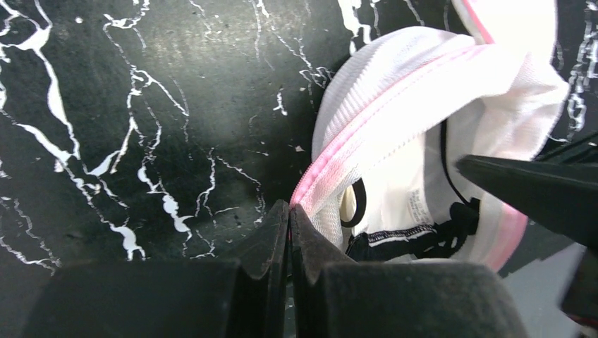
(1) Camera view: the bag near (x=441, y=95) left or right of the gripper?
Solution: right
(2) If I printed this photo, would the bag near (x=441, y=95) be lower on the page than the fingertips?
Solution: no
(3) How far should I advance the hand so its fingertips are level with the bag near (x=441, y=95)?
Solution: 2.9 centimeters
